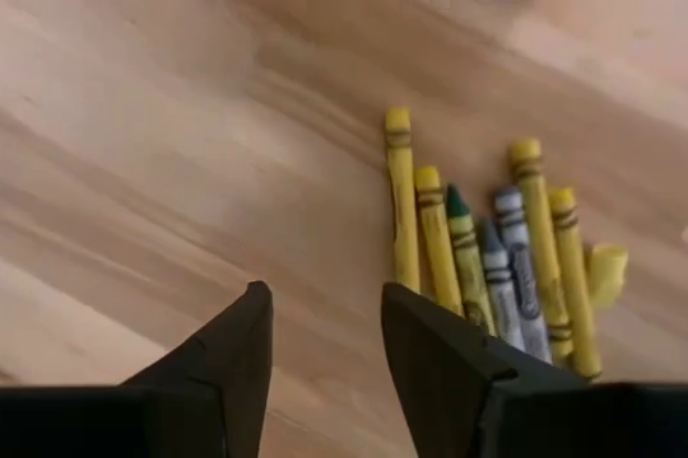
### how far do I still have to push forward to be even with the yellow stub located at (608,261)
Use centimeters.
Around 4.1 cm.

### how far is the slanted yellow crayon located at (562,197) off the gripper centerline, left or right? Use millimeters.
Right 86 mm.

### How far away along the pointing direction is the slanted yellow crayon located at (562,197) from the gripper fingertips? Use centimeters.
Around 4.7 cm.

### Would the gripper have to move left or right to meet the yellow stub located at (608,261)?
Right.

